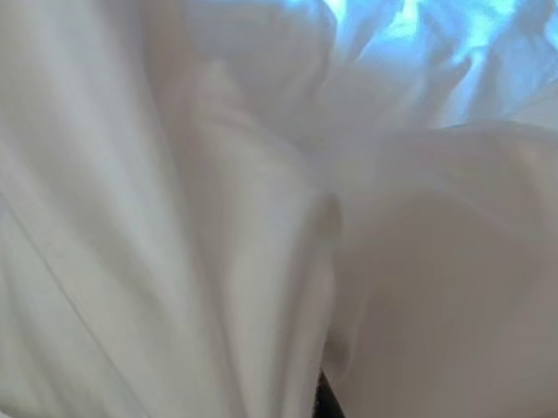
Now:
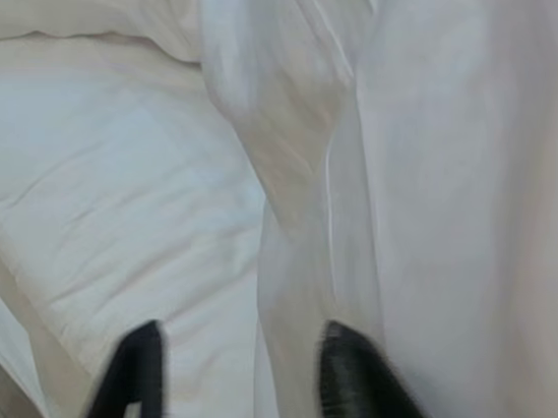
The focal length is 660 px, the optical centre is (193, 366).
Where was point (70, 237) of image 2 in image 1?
out of view
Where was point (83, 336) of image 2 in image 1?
out of view
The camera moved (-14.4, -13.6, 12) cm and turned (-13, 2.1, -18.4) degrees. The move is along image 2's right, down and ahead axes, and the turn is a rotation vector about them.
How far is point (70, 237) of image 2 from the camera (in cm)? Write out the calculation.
In image 1: out of view, so can't triangulate
Estimated depth ≈ 45.6 cm
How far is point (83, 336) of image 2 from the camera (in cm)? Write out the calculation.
In image 1: out of view, so can't triangulate
Estimated depth ≈ 44.3 cm
